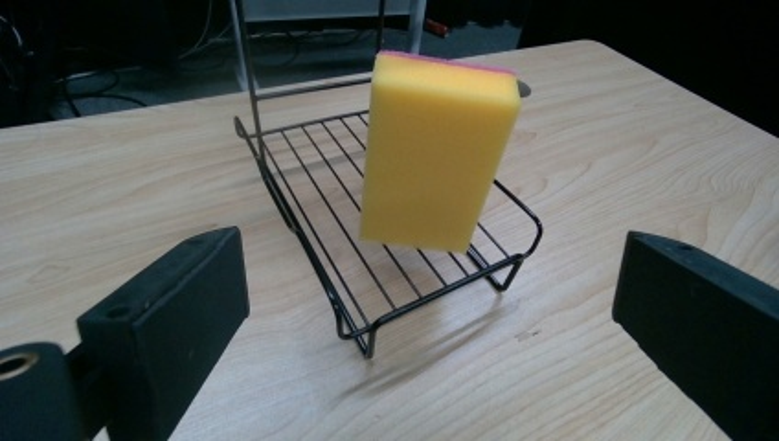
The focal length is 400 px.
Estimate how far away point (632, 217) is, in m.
0.354
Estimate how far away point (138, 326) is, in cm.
5.8
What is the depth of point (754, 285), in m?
0.067
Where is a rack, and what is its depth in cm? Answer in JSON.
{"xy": [383, 280], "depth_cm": 27.9}
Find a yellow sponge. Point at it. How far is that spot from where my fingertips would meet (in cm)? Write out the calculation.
Where the fingertips would meet: pixel (423, 247), depth ≈ 11.4 cm
Yellow sponge: pixel (445, 103), depth ≈ 18.4 cm
Ahead = object depth - fingertip depth = 18.4 - 11.4 = 7.0 cm
Right of the fingertips ≈ 1.6 cm
Down from the fingertips ≈ -6.2 cm
Distance = √(ahead² + right² + down²) = √(7.0² + 1.6² + (-6.2)²) = 9.5 cm
